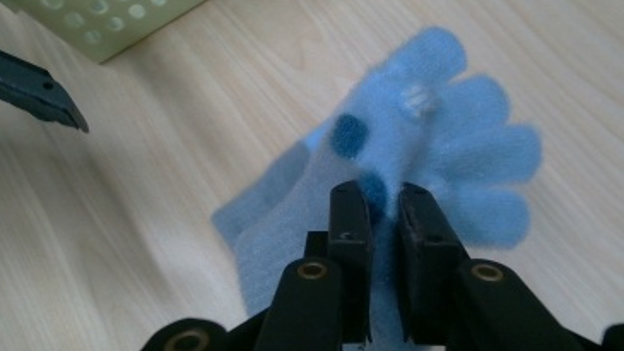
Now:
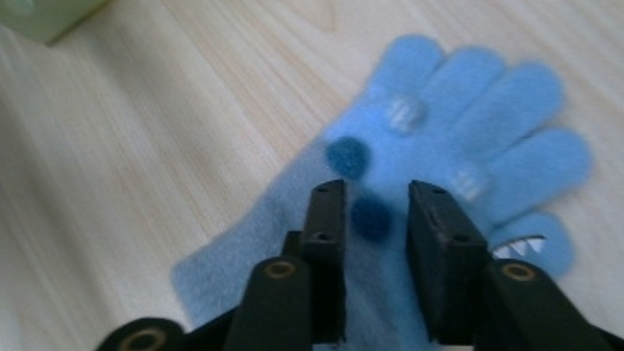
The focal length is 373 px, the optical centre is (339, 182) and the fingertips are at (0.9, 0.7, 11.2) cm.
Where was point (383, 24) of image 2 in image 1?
[335, 67]
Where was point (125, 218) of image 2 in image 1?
[158, 183]
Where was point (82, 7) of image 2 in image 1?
[130, 40]
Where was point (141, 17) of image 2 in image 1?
[170, 50]
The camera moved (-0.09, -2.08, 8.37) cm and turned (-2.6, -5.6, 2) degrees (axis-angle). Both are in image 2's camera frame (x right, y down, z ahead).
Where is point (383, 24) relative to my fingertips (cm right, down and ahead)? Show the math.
Match in image 1: (335, 67)
Lens distortion: small
With the camera's turn undone = (335, 67) rotated by (2.6, 5.6, -2) degrees = (367, 47)
Shift in y = 47 - 24 = 23 px
Pixels from centre = 47 - 182 = -135 px
Depth = (focal length · move down - pixels from centre · move ahead) / shift = (373 · (-2.08) - (-135) · 8.37) / 23 = (-775.84 - (-1129.95)) / 23 = 354.11 / 23 = 15.4 cm
Right of the camera = (x - centre x) · depth / focal length = (383 - 339) · 15.4 / 373 = 1.8 cm
Down from the camera = (y - centre y) · depth / focal length = (24 - 182) · 15.4 / 373 = -6.5 cm
From the fingertips = (right, down, depth) - fingertips = (1.8, -6.5, 15.4) - (0.9, 0.7, 11.2) = (0.9, -7.2, 4.2) cm
Between the fingers? no
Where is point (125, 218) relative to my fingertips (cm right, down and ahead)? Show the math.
Match in image 1: (158, 183)
Lens distortion: small
With the camera's turn undone = (158, 183) rotated by (2.6, 5.6, -2) degrees = (201, 172)
Shift in x = 201 - 125 = 76 px
Pixels from centre = 201 - 339 = -138 px
Depth = (focal length · move right - pixels from centre · move ahead) / shift = (373 · (-0.09) - (-138) · 8.37) / 76 = (-33.57 - (-1155.06)) / 76 = 1121.49 / 76 = 14.8 cm
Right of the camera = (x - centre x) · depth / focal length = (125 - 339) · 14.8 / 373 = -8.5 cm
Down from the camera = (y - centre y) · depth / focal length = (218 - 182) · 14.8 / 373 = 1.4 cm
From the fingertips = (right, down, depth) - fingertips = (-8.5, 1.4, 14.8) - (0.9, 0.7, 11.2) = (-9.4, 0.7, 3.6) cm
Between the fingers? no
